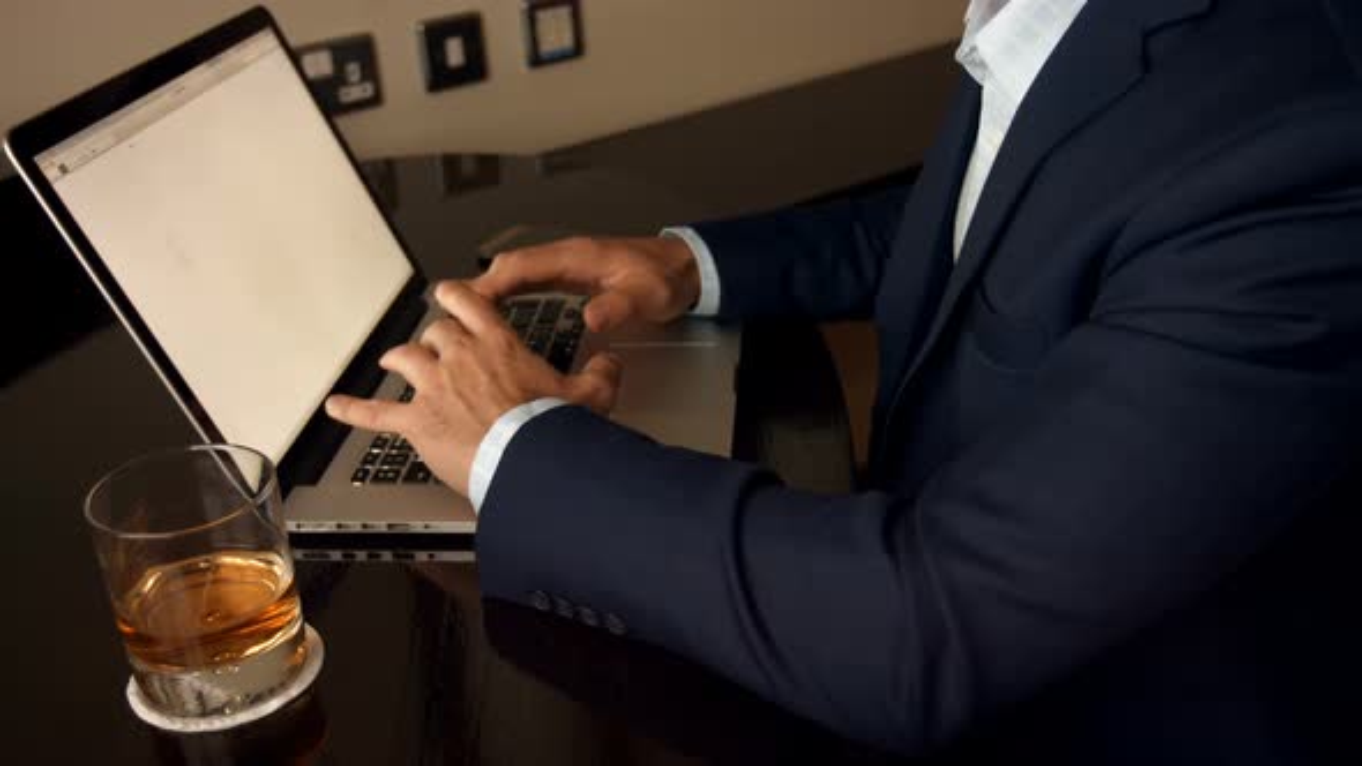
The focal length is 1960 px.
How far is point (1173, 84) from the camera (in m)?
0.722
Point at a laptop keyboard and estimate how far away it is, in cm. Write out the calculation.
Position in the image: (534, 331)
Opposite edges: (356, 485), (580, 298)
Apparent size = √((580 - 356)² + (485 - 298)²) = 292 px
Actual size ≈ 13.6 cm
Depth = focal length × actual size / apparent size = 1960 × 13.6 / 292 = 91.3 cm
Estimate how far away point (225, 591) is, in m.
0.695
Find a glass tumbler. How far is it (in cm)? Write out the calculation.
Position in the image: (201, 584)
Opposite edges: (169, 451), (234, 723)
Apparent size = √((234 - 169)² + (723 - 451)²) = 280 px
Actual size ≈ 9.9 cm
Depth = focal length × actual size / apparent size = 1960 × 9.9 / 280 = 69.3 cm
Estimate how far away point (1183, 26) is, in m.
0.729
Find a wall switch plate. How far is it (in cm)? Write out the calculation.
Position in the image: (342, 72)
Opposite edges: (298, 47), (382, 100)
Apparent size = √((382 - 298)² + (100 - 47)²) = 99 px
Actual size ≈ 5.8 cm
Depth = focal length × actual size / apparent size = 1960 × 5.8 / 99 = 114.8 cm
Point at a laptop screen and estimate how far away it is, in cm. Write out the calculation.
Position in the image: (238, 238)
Opposite edges: (165, 86), (312, 414)
Apparent size = √((312 - 165)² + (414 - 86)²) = 359 px
Actual size ≈ 15.3 cm
Depth = focal length × actual size / apparent size = 1960 × 15.3 / 359 = 83.5 cm
